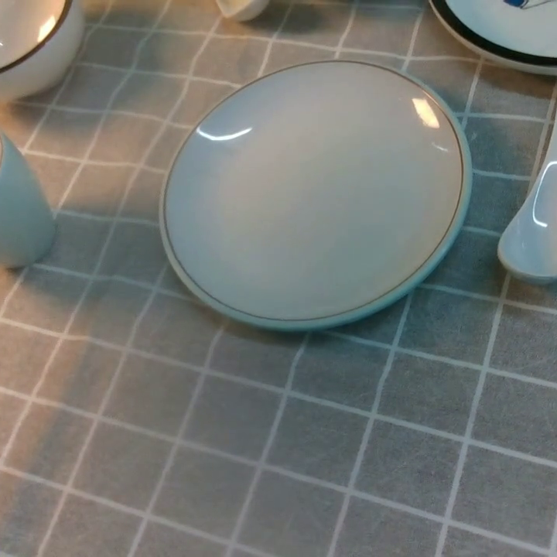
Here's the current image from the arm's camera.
Find the true width of the plate. Report lengths in cm. Leave out the unit. -> 18
